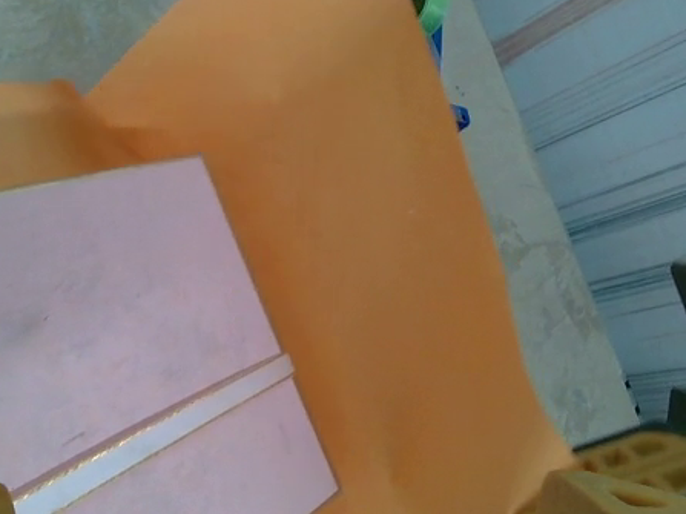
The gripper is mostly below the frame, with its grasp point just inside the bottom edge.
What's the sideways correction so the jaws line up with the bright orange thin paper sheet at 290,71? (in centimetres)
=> 0.7 right
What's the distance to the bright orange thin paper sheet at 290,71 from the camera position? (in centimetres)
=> 21.7
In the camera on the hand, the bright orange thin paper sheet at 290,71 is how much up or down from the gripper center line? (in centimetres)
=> 4.6 up
